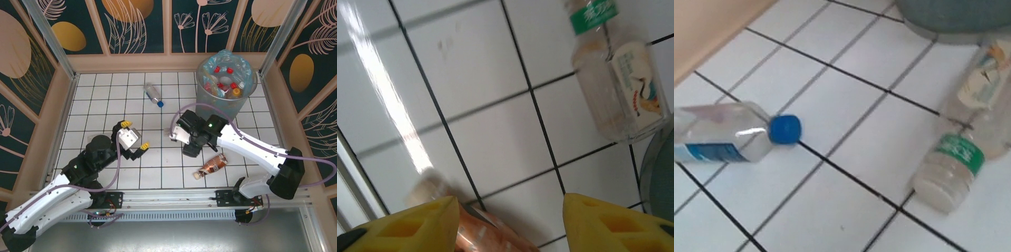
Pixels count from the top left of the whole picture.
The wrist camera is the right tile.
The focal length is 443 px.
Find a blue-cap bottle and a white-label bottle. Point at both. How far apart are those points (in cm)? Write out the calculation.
Blue-cap bottle: pixel (723, 134), depth ~ 44.4 cm
White-label bottle: pixel (983, 116), depth ~ 34.5 cm
Gap in the image plane ~ 23.7 cm
Depth gap = 44.4 - 34.5 = 9.9 cm
Distance = sqrt(gap in the image plane**2 + depth gap**2) = sqrt(23.7**2 + 9.9**2) = 25.7 cm
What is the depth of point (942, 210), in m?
0.359
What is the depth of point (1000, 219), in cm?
33.8
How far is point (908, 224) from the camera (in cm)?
36.0
